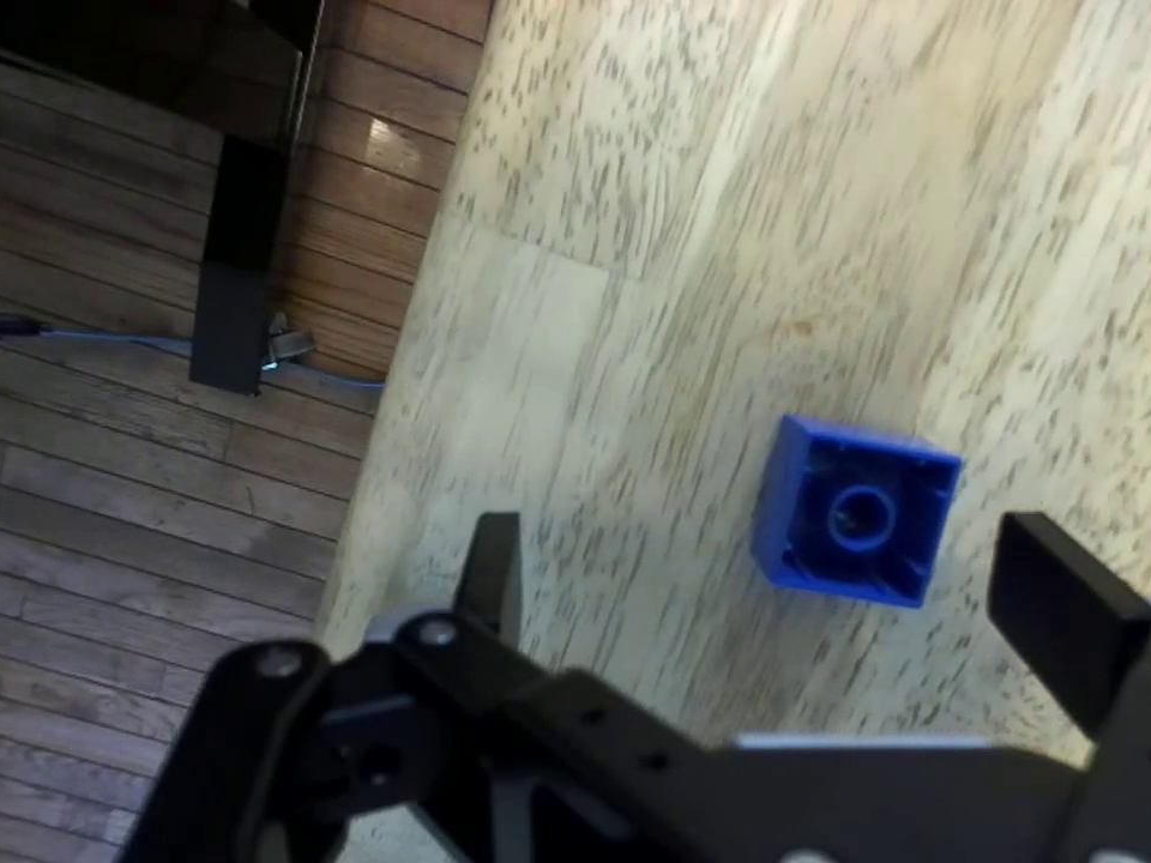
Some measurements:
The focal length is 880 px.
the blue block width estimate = 3.6cm
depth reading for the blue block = 17.2cm
